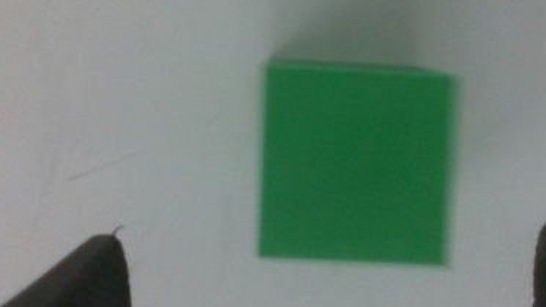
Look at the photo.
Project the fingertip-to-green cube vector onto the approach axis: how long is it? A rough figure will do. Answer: 2 inches ahead.
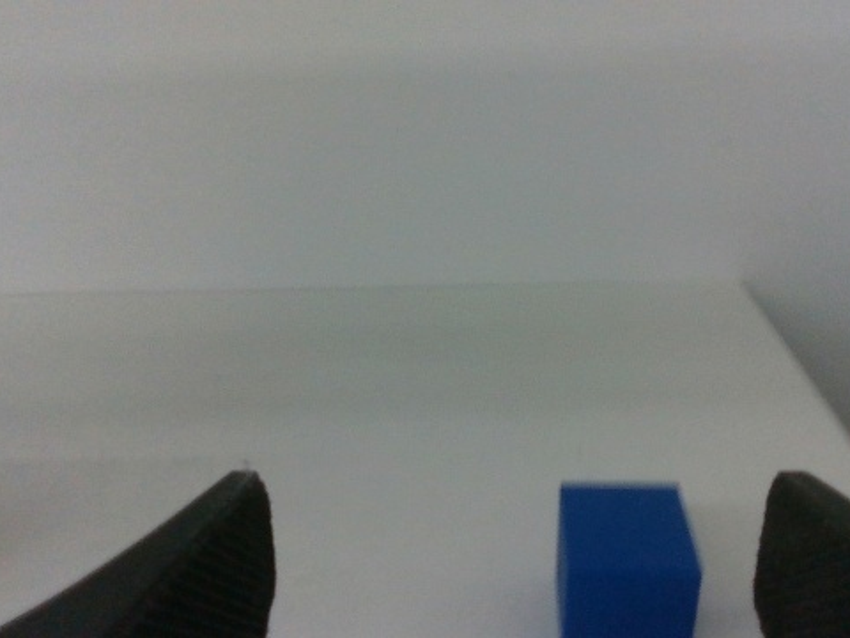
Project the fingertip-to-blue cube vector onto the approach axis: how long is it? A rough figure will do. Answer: 6 inches ahead.
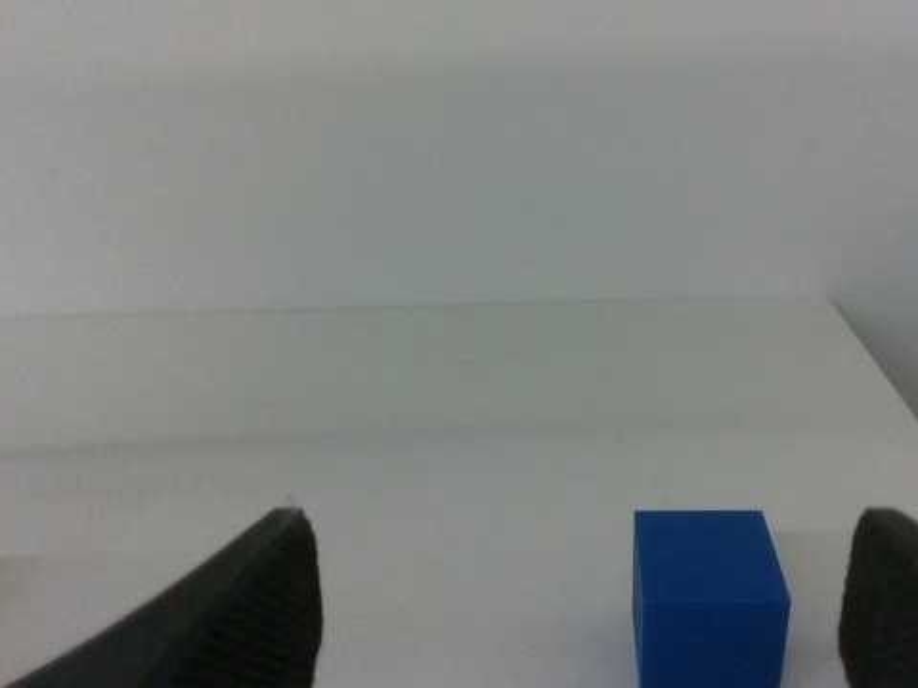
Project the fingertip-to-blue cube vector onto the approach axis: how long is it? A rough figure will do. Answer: 6 inches ahead.
